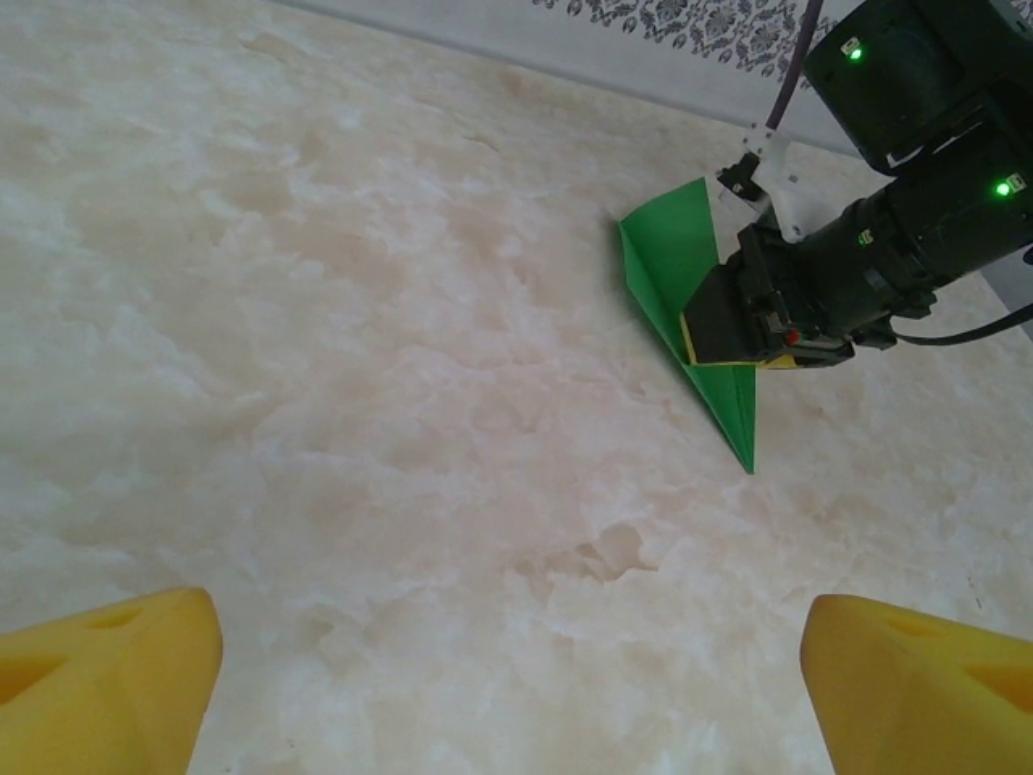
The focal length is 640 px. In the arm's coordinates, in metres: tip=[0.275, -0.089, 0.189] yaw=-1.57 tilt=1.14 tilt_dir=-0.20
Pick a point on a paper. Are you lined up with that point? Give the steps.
Paper: at (669, 238)
Spot straight below the gripper: (313, 763)
Gap right in the picture ~ 0.161 m
Gap up in the picture ~ 0.296 m
Picture right, in the arm's axes = (cos(yaw), sin(yaw)) = (cos(-1.57), sin(-1.57)) = (0.001, -1.000)
Picture up, in the arm's axes = (-sin(yaw), cos(yaw)) = (1.000, 0.001)
Move = gap right * picture right + gap up * picture up = 0.161 * (0.001, -1.000) + 0.296 * (1.000, 0.001) = (0.296, -0.161) m
Goal = tip + move = (0.275, -0.089) + (0.296, -0.161) = (0.571, -0.250) m
Length of the move = sqrt(0.296**2 + (-0.161)**2) = 0.337 m
Lined up (within 0.02 m)? 0.337 >= 0.02, so no
